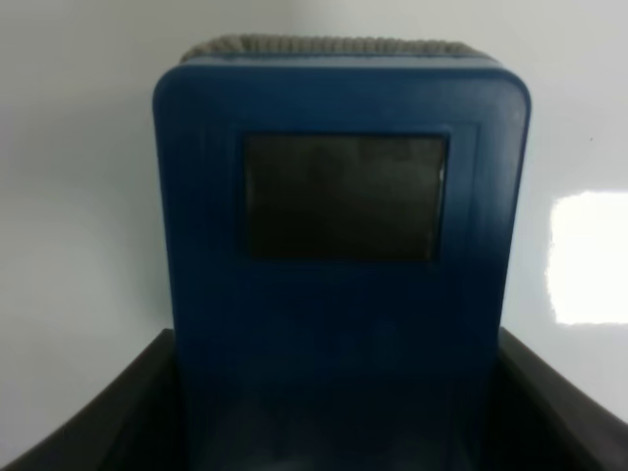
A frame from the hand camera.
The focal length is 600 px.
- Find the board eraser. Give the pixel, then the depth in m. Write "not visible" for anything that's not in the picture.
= (339, 255), 0.093 m
